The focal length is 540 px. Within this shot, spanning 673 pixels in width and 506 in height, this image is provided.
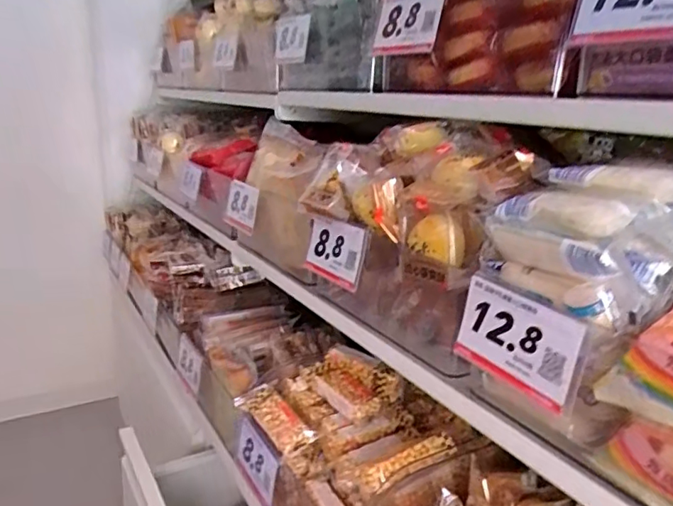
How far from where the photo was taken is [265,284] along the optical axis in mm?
900

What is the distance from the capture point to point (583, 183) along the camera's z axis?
364 millimetres

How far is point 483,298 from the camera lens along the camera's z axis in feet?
1.27

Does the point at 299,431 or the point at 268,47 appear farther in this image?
the point at 268,47

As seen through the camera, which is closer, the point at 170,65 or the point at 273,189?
the point at 273,189

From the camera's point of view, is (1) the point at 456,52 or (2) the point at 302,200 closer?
(1) the point at 456,52

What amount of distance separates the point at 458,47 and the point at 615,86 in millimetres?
159

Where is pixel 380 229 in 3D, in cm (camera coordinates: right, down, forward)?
(4.0, -2.1, 49.5)

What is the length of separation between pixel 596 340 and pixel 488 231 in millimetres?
100

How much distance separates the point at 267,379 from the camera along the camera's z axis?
650 mm

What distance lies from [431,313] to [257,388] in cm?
25.2

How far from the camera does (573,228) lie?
0.33m

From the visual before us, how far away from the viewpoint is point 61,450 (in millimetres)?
1371

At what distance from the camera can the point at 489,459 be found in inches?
21.06

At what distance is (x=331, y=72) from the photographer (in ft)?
2.22

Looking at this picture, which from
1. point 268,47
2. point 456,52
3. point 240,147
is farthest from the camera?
point 240,147

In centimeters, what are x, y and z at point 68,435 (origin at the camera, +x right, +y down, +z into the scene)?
(-68.5, 46.7, 138.6)

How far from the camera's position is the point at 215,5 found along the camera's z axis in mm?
1010

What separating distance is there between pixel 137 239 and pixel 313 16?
0.74m

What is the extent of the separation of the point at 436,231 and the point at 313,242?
0.18m

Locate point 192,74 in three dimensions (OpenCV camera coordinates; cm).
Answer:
(-29.0, -35.9, 108.9)

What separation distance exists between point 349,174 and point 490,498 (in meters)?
0.33

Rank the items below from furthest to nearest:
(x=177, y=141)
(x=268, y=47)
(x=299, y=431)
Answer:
(x=177, y=141) > (x=268, y=47) > (x=299, y=431)
